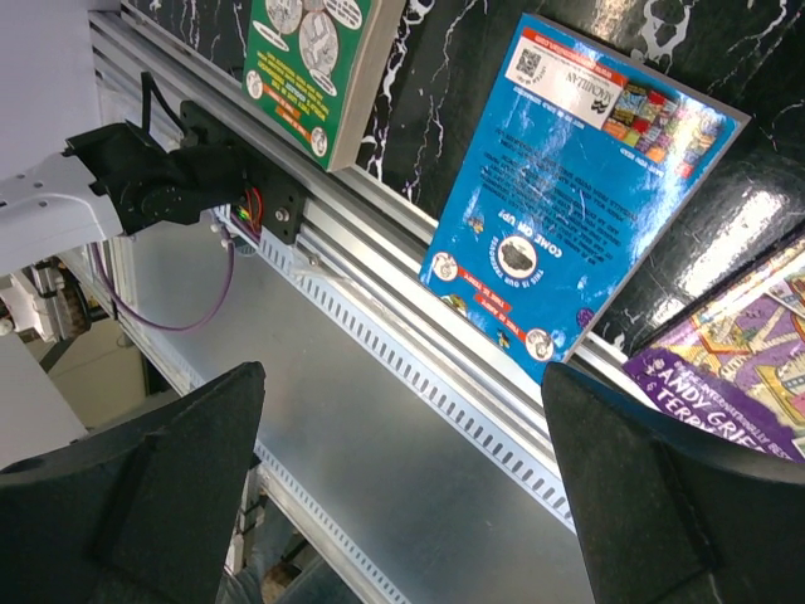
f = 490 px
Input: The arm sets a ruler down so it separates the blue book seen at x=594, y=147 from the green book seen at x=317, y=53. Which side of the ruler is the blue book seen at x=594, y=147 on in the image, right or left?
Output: right
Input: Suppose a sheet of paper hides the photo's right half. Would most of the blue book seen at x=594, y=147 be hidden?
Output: yes
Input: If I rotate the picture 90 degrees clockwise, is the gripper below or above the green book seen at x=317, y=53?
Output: below
